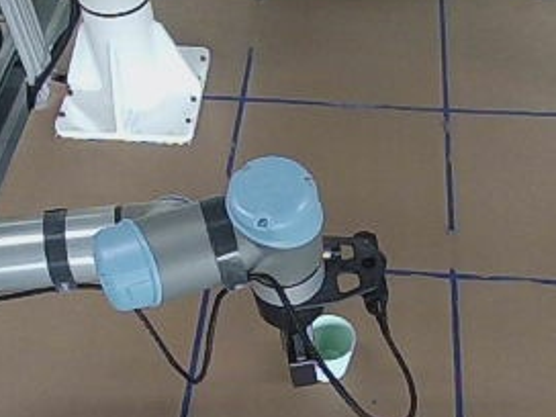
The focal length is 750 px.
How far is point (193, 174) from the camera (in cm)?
136.7
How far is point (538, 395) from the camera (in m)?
1.114
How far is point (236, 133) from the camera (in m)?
1.428
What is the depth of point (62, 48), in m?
1.400
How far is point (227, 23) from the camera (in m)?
1.627
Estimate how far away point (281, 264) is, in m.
0.650
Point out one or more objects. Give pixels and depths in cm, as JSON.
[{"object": "white pedestal column with base", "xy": [131, 80], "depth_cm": 138.3}]
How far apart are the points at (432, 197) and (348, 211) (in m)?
0.155
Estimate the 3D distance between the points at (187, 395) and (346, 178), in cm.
49.9
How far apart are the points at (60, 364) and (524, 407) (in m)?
0.695
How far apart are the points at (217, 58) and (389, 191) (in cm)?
49.5
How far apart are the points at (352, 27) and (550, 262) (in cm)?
70.6
